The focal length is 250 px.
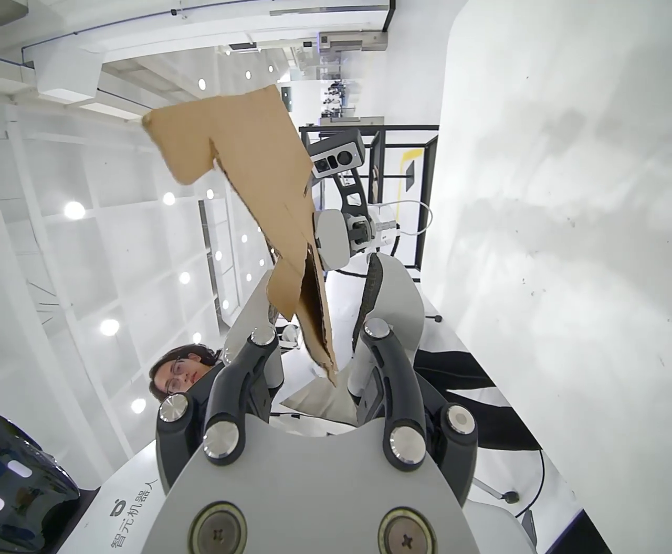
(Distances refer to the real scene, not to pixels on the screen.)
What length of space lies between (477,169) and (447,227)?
14.0 centimetres

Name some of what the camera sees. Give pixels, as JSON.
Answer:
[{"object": "carton", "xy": [245, 142]}]

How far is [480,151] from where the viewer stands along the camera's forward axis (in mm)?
398

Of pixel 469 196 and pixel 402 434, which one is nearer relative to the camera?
pixel 402 434

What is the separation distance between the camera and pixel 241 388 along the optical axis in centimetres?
7.3

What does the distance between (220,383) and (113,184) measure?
15.831 feet

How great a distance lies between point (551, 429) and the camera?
248mm

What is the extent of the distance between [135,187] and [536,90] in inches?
194.37

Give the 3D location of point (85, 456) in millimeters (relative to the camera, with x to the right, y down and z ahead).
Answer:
(-3140, 2575, 3148)

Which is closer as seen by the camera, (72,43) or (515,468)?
(515,468)

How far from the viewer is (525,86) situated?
0.941ft

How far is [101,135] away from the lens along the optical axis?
136.23 inches

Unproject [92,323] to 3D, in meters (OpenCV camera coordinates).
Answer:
(-3.170, 0.809, 3.457)

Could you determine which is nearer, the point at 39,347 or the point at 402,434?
the point at 402,434

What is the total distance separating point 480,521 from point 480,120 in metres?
0.600

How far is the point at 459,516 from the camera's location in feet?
0.152

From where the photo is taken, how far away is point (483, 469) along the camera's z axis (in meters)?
1.280

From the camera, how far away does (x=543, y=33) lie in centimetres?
24.5
